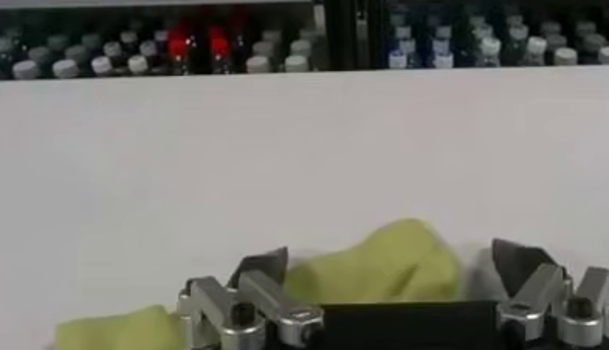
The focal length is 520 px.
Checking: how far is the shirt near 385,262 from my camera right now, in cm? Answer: 22.2 cm
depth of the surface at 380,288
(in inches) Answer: 8.8 in
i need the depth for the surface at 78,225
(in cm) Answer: 27.0 cm
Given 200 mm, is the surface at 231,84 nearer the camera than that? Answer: No
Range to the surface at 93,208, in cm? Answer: 27.9 cm
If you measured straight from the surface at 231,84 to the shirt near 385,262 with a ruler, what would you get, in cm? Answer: 19.6 cm
